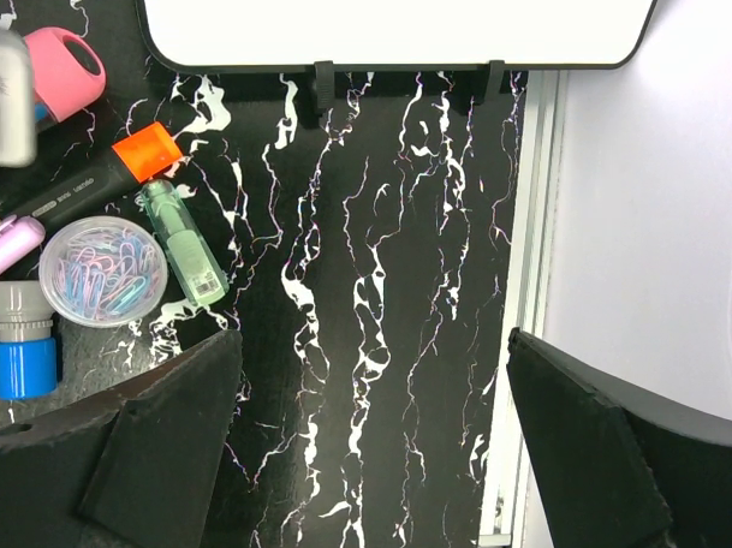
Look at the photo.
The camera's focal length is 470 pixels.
Ranking the surface at x=123, y=126 and the surface at x=380, y=432 by distance from the camera, which comes out farther? Return JSON. Answer: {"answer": "surface at x=380, y=432"}
Depth check: which is nearer the camera, the surface at x=65, y=380 or the surface at x=369, y=544? Return JSON. Answer: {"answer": "surface at x=65, y=380"}
I want to know how far the surface at x=115, y=23 is from the camera. Measure in cm. Return JSON. Answer: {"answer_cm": 30.8}
What's the camera depth reading for the surface at x=465, y=261 in cm? Return JSON. Answer: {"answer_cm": 38.9}
what is distance of the surface at x=278, y=232 to the camera
Measure in cm. Return JSON. Answer: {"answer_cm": 33.7}
Distance, the surface at x=65, y=380 to the surface at x=369, y=544 in cm? Return JSON. Answer: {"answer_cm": 23.8}
